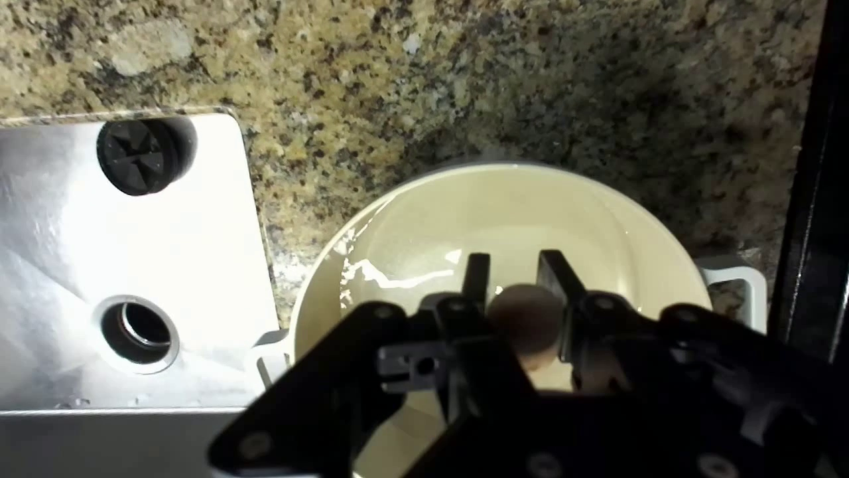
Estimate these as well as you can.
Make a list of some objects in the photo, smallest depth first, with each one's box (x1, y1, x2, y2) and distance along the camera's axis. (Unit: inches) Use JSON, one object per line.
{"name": "cream cooking pot", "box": [256, 163, 766, 478], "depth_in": 14.3}
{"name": "stainless steel sink", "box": [0, 408, 240, 478], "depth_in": 23.4}
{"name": "stainless steel sink", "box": [0, 114, 277, 476], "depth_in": 24.3}

